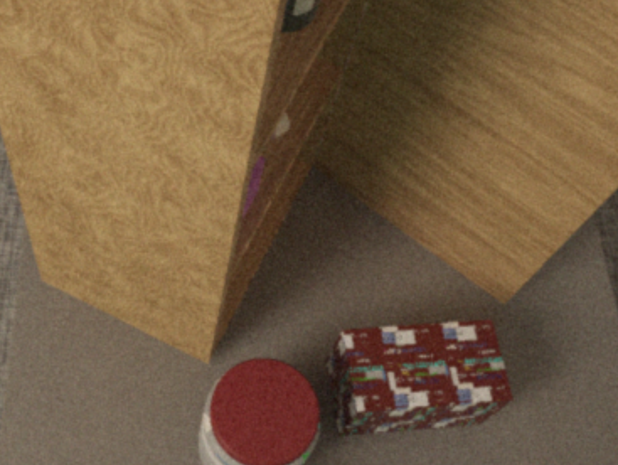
**For my depth test, please say which of pixel (26,137) and pixel (37,383) is the farther object.
[1] pixel (37,383) [2] pixel (26,137)**
[1]

**The jar @ (258,427) is how far from the camera?
[1] 24.0 in [2] 6.2 in [3] 15.3 in [4] 9.7 in**
[1]

**How far away from the viewer does pixel (90,388) sit?
[1] 27.9 in [2] 16.9 in**
[1]

**What's the camera's distance to the box @ (416,376)?
[1] 55.0 in [2] 26.9 in**
[2]

**Given 40 in, is pixel (507,290) nearer the camera than that?
[1] Yes [2] No**
[1]

